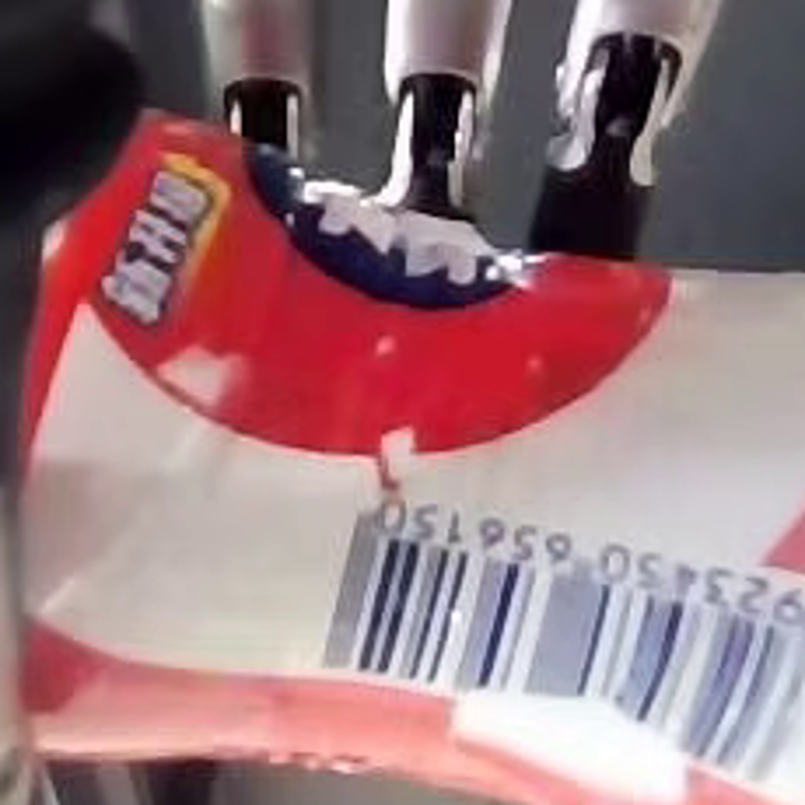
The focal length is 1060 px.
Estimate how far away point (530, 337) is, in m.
0.101
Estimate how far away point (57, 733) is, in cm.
9.4
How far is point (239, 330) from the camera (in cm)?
10.1
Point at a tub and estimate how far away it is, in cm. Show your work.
Pixel: (540, 558)
Edge pixels: (455, 790), (563, 259)
Apparent span = √((563 - 455)² + (790 - 259)²) = 542 px
Actual span ≈ 5.1 cm
Depth = focal length · actual span / apparent span = 1060 · 5.1 / 542 = 10.0 cm
